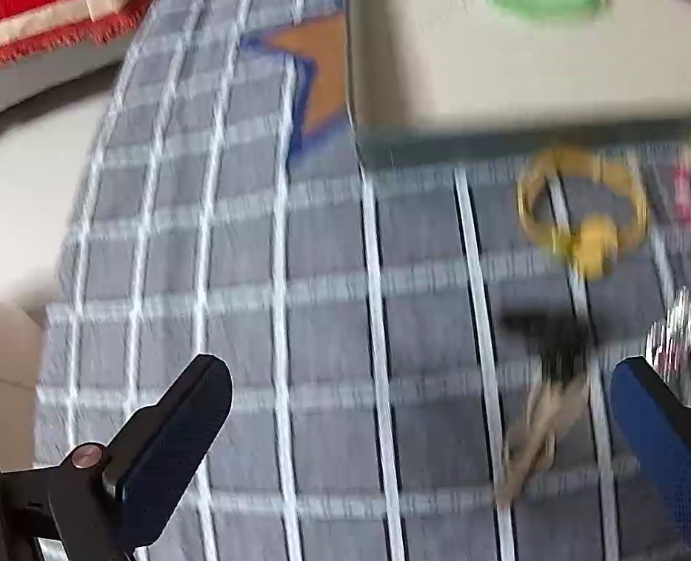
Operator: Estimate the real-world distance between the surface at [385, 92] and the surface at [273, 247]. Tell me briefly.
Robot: About 8.9 cm apart.
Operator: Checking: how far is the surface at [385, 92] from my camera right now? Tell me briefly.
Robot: Roughly 20.2 cm from the viewpoint.
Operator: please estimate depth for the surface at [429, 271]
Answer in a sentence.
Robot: I'd estimate 17.6 cm.
